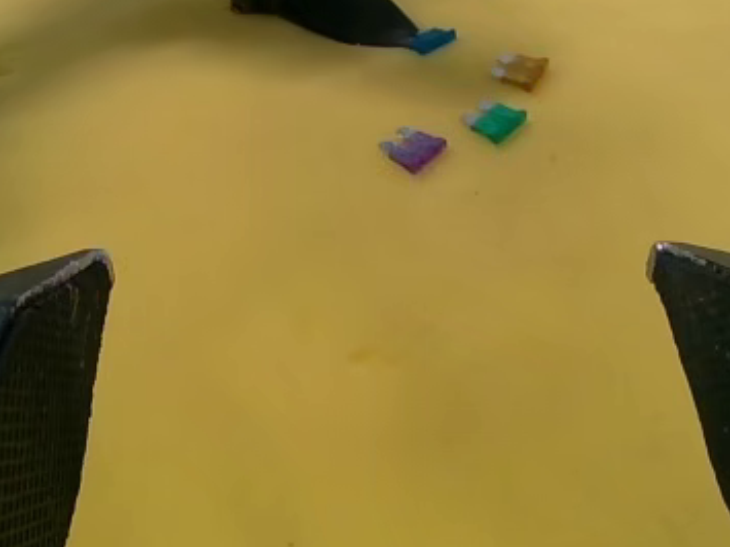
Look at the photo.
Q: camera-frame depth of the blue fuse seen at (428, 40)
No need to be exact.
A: 13 in.
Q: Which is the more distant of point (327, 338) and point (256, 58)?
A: Probably point (256, 58).
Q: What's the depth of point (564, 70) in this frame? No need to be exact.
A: Depth: 13 in.
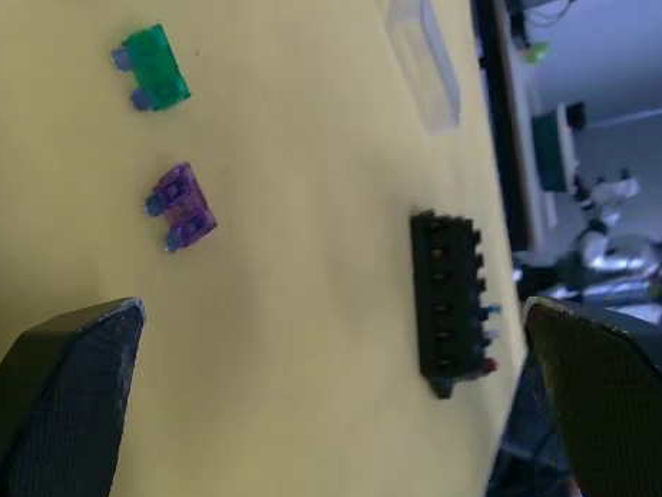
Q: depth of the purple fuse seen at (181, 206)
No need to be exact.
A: 5 in.
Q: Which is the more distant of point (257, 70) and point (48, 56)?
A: Probably point (257, 70).
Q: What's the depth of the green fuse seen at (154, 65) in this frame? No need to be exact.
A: Depth: 5 in.
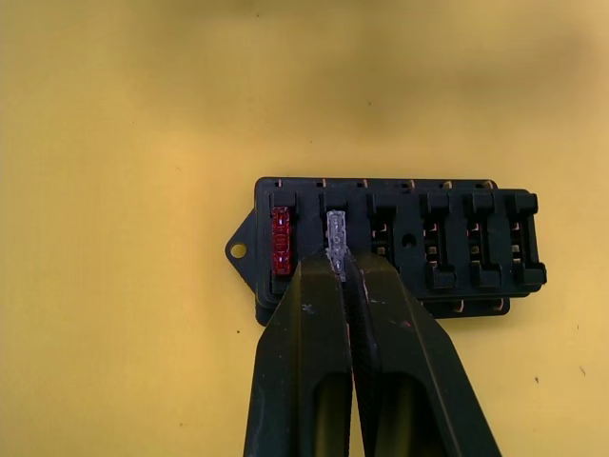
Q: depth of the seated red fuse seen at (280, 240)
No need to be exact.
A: 4 in.
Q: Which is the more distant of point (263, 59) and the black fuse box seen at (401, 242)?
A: Probably point (263, 59).
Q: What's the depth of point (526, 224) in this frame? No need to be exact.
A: Depth: 5 in.
